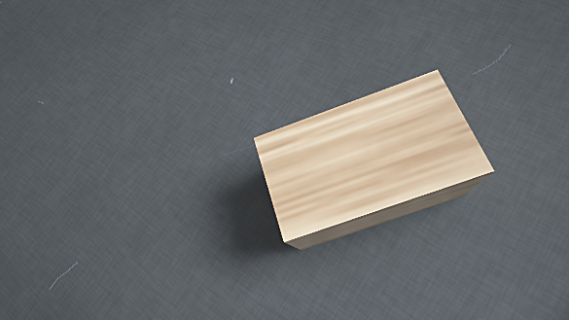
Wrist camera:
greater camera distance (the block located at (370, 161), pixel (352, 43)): Pixel (352, 43)
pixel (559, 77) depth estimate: 19.9cm
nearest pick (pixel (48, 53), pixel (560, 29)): Pixel (560, 29)
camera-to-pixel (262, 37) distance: 25.3cm
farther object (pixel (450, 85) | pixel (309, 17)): Pixel (309, 17)
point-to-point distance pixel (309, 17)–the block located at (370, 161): 13.9cm
